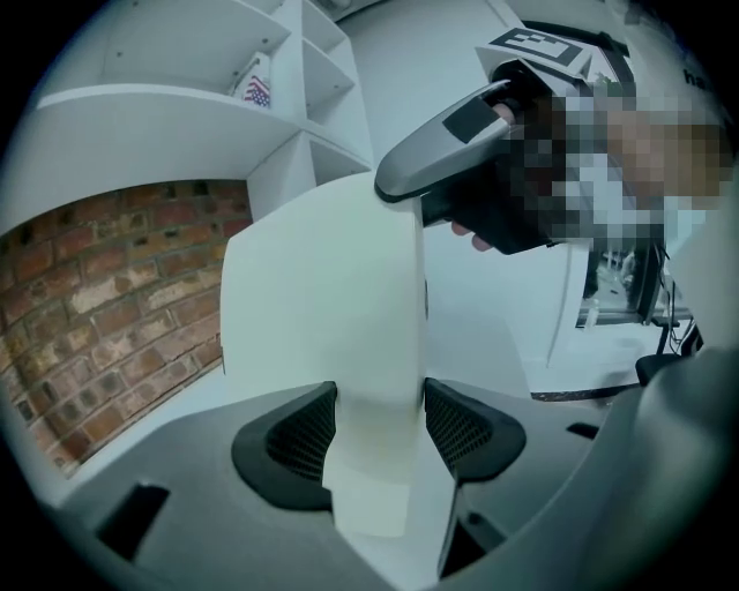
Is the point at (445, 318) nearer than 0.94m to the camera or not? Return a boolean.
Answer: true
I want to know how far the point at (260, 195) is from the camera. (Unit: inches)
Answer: It's roughly 12.9in from the lens.
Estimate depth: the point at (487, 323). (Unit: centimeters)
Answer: Around 48.6cm.
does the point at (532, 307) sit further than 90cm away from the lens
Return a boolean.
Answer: false
